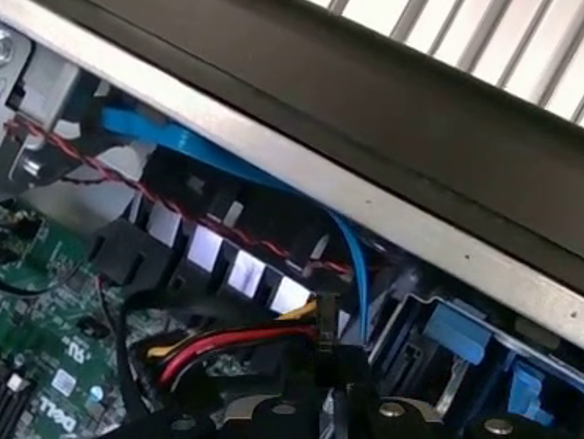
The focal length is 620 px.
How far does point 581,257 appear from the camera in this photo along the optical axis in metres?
0.148

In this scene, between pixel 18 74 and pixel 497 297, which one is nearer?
pixel 497 297

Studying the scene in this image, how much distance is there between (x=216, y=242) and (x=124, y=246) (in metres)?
0.044

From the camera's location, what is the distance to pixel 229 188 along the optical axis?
23.7 centimetres

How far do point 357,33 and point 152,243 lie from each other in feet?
0.444

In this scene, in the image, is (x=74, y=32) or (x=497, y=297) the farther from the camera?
(x=74, y=32)

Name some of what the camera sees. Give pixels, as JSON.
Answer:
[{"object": "blue cable", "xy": [182, 149]}]

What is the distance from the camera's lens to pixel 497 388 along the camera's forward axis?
0.202 m

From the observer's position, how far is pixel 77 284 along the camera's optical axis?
0.357m

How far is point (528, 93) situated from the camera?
323mm

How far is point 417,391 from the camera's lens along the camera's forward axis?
177mm

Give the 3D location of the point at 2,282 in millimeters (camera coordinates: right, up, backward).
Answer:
(-170, -37, -358)

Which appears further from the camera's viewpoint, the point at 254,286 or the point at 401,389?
the point at 254,286

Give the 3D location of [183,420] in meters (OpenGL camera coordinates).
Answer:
(-0.018, -0.034, -0.104)

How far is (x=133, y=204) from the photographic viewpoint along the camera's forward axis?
0.260 meters

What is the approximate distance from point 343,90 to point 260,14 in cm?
3.3

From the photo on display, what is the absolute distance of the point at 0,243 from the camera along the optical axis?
0.368 m

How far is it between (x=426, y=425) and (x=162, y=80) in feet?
0.399
